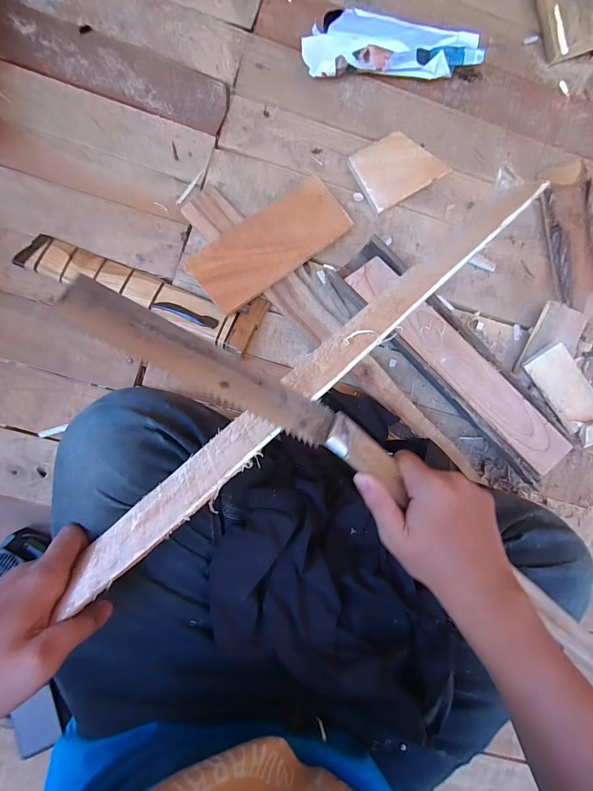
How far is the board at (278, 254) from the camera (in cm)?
51.3
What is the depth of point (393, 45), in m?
0.521
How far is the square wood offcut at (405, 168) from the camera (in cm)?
56.0
